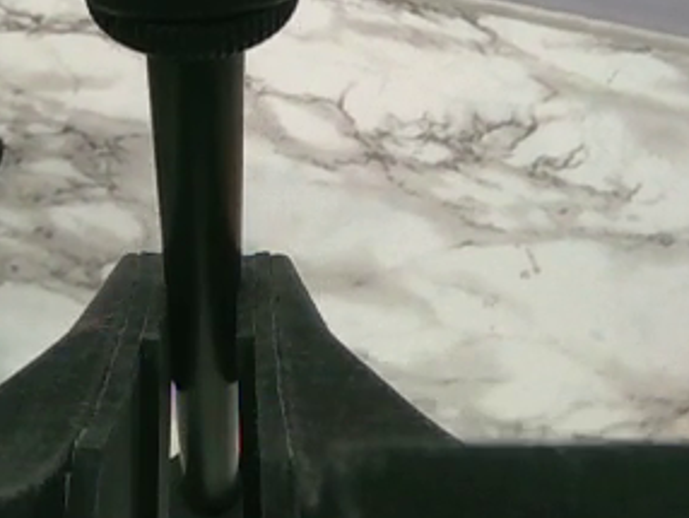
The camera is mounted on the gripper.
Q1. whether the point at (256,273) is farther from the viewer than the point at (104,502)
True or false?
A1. True.

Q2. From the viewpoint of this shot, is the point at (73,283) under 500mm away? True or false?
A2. True.

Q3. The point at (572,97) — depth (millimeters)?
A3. 484mm.

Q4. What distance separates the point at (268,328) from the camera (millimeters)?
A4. 110mm.

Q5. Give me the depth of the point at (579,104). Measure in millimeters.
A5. 481mm.

